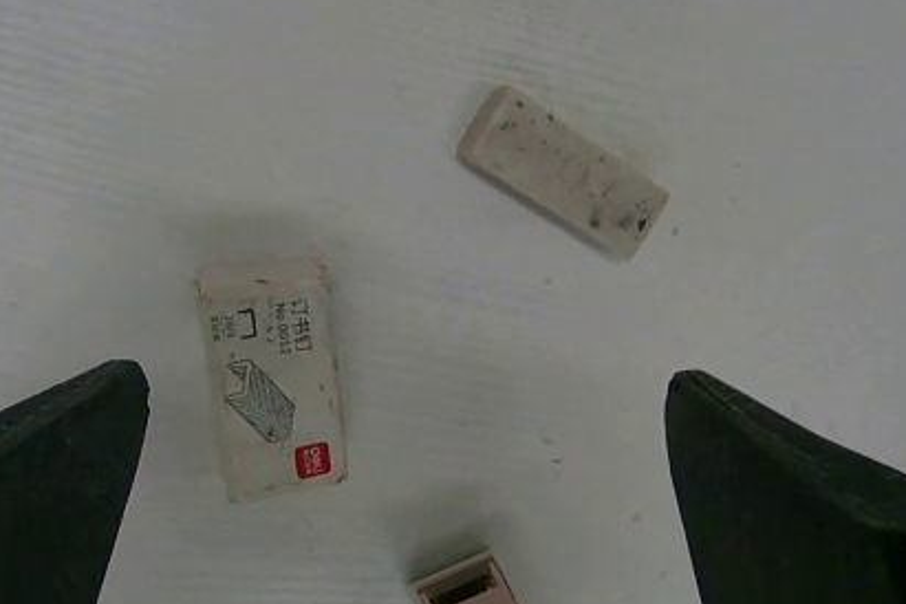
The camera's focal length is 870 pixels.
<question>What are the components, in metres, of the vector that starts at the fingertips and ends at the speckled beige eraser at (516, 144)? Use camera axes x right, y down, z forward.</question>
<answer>(0.026, -0.050, 0.057)</answer>
